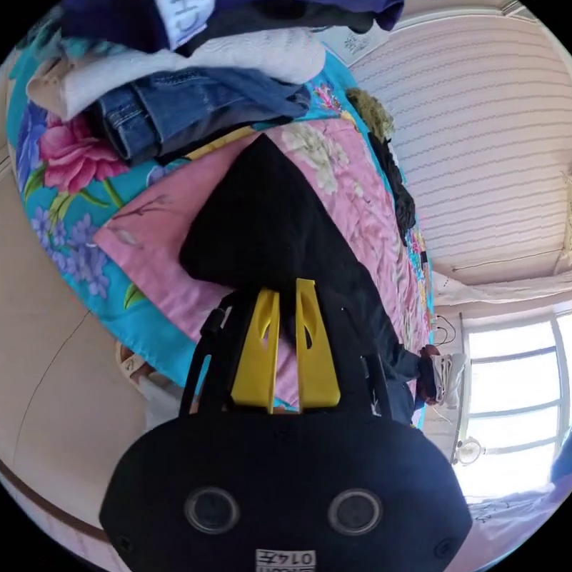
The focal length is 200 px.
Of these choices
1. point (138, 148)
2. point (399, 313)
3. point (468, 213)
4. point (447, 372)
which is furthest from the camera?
point (468, 213)

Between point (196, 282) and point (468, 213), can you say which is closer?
point (196, 282)

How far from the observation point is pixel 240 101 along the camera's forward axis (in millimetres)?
177

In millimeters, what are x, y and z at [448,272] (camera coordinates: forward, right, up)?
(2266, 2286, 168)

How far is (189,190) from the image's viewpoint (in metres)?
0.177

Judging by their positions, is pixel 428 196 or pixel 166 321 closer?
pixel 166 321

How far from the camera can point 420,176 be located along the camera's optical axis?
1.698 metres

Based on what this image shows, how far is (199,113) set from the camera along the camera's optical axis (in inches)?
5.71

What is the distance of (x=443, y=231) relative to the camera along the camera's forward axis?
1973 millimetres

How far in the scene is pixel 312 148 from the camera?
1.211ft

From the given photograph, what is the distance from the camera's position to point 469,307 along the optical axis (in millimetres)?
2083

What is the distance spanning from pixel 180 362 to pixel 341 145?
659 mm

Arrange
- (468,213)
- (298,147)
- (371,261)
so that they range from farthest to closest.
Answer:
1. (468,213)
2. (371,261)
3. (298,147)

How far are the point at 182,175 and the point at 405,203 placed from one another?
130.5 centimetres

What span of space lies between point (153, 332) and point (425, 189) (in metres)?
2.581

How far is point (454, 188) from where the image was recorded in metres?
1.560

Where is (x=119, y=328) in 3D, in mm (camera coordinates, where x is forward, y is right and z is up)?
(179, -187, -49)

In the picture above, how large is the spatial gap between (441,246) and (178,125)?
291.8cm

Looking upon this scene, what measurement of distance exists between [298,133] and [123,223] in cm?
36.5

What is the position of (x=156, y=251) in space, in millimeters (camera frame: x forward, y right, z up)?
(159, -118, 30)

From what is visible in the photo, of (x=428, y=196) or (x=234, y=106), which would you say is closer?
(x=234, y=106)

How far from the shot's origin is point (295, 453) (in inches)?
1.70

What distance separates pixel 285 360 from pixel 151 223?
22.3 cm
